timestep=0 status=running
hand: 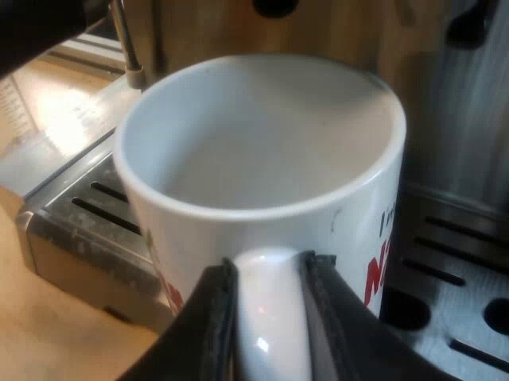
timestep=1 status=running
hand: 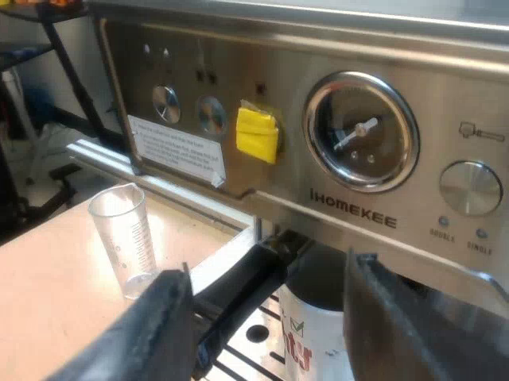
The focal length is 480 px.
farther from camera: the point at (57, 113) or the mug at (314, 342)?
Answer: the point at (57, 113)
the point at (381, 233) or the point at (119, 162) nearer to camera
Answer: the point at (381, 233)
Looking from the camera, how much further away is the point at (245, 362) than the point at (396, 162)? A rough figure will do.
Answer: 19 cm
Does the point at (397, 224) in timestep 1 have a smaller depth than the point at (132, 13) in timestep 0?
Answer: yes
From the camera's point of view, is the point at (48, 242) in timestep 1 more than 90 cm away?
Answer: no
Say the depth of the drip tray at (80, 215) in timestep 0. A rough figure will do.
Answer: 29 cm
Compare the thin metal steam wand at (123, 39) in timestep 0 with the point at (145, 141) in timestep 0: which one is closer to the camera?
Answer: the point at (145, 141) in timestep 0
